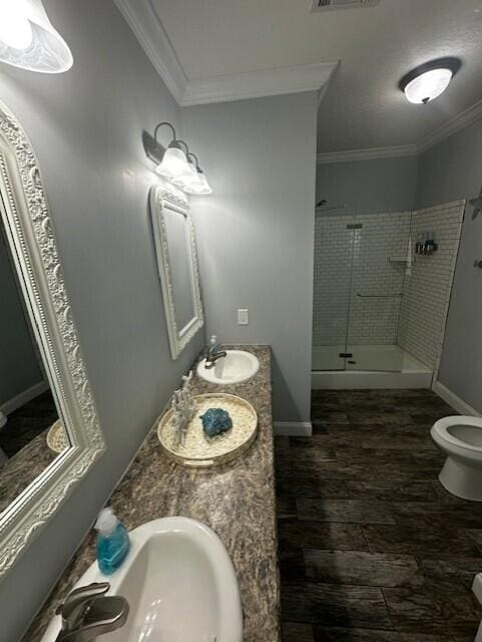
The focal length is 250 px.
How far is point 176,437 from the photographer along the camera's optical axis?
3.36ft

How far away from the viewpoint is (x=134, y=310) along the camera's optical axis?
993 mm

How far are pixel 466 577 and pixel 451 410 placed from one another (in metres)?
1.52

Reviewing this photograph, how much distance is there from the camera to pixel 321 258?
3.17 m

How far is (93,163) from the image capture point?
78cm

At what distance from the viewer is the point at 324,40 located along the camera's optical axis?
121 centimetres

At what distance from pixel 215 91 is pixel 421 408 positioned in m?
3.05

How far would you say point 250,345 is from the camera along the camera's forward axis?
1944mm

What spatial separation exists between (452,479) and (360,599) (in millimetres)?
961

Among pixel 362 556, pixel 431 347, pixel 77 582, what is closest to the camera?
pixel 77 582

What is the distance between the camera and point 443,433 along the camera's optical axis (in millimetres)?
1568

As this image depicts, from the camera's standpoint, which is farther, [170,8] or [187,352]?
[187,352]

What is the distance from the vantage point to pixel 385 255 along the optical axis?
309 cm

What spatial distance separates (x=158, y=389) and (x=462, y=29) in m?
2.24

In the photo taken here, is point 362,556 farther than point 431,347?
No

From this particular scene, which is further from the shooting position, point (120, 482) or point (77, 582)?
point (120, 482)

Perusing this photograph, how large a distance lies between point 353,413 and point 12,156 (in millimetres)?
2705

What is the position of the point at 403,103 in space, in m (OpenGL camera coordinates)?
(1.20, 1.60, -1.85)

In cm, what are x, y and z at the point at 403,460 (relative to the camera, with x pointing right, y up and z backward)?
(120, -103, -185)

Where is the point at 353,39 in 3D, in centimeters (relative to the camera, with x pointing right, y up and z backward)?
(54, 136, -122)

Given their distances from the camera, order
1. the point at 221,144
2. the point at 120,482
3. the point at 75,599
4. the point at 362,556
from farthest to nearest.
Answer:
the point at 221,144
the point at 362,556
the point at 120,482
the point at 75,599

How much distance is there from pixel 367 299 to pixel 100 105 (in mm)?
3241

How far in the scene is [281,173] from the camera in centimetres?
160
